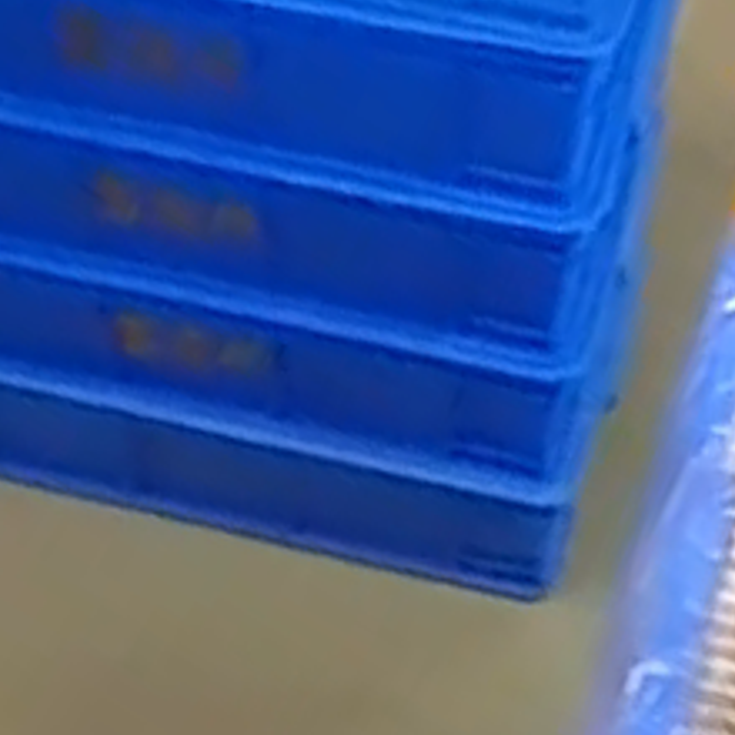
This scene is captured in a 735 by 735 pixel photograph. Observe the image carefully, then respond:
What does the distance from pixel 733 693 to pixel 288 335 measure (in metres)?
0.425

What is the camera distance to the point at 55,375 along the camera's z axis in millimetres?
1029

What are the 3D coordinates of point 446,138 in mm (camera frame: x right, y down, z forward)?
(33, -98, 790)

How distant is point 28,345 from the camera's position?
3.321 ft

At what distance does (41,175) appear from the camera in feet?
2.887

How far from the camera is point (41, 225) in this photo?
0.888 metres

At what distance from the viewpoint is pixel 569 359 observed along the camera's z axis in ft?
2.914

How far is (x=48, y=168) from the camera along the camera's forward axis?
87.8 centimetres

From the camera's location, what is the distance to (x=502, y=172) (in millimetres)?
797

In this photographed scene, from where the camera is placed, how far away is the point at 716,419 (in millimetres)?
593

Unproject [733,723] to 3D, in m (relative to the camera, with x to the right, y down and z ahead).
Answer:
(0.105, 0.101, 0.543)

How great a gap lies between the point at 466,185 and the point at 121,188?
0.177m

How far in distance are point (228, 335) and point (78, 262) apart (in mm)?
86

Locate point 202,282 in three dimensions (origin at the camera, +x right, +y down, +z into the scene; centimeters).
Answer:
(-7.9, -4.1, 89.2)

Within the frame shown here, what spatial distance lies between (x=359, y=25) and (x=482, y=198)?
96mm

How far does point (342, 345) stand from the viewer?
3.087 feet

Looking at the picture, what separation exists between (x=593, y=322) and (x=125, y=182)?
0.232 meters
